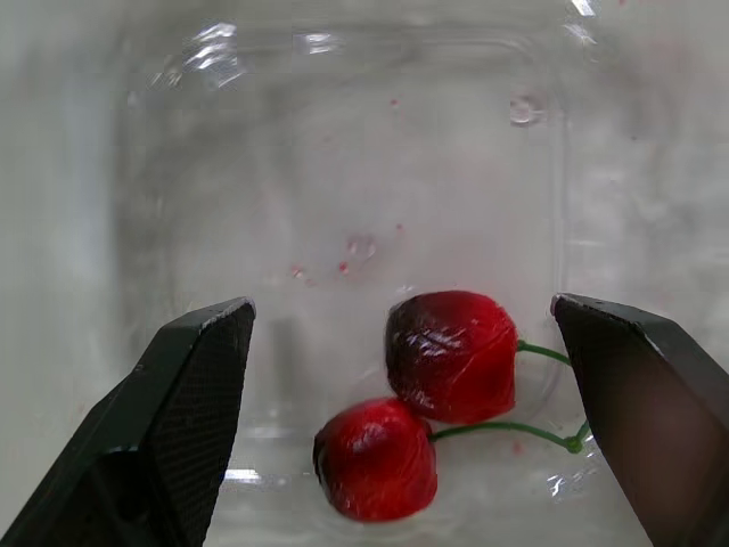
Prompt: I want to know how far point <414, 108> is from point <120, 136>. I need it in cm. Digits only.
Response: 7.4

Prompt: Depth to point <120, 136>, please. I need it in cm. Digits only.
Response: 11.1

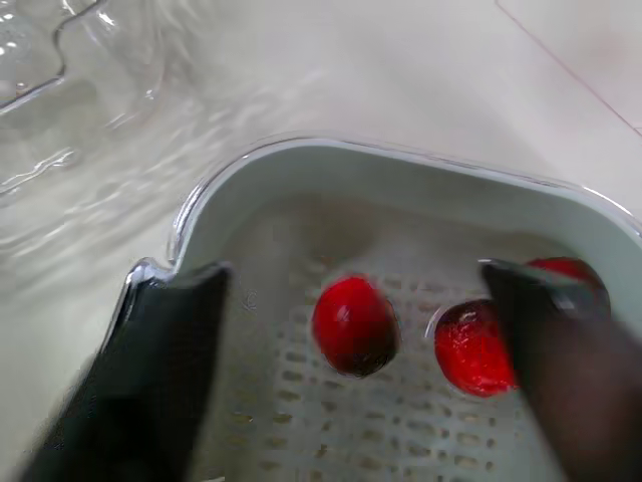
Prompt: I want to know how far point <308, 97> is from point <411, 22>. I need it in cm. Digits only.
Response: 8.1

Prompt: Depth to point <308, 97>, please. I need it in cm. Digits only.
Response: 20.8

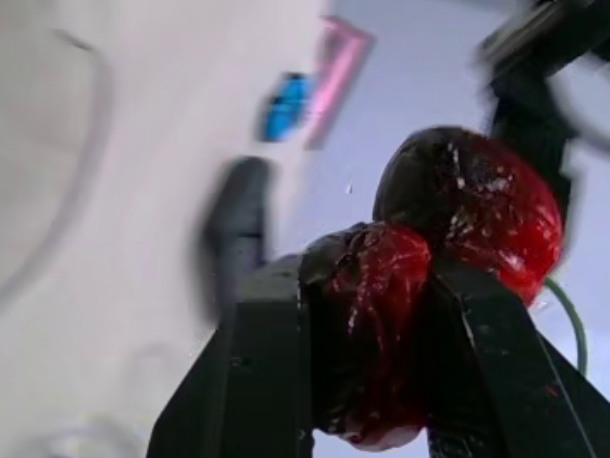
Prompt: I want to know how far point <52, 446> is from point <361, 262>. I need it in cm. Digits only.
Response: 36.6

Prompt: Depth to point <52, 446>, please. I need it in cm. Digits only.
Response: 39.0

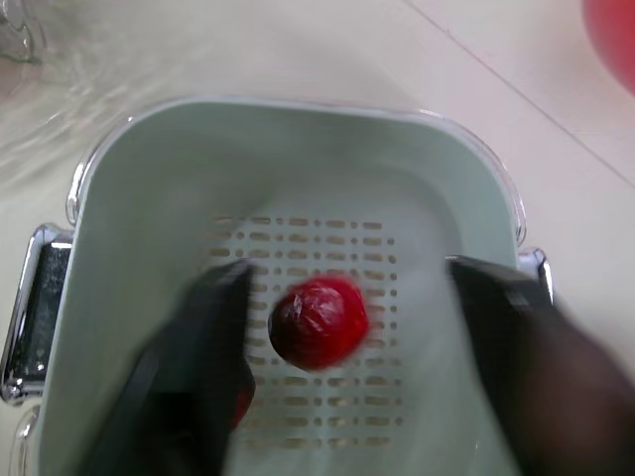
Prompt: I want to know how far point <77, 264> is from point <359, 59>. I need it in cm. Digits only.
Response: 19.4

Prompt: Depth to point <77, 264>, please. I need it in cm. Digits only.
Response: 10.9

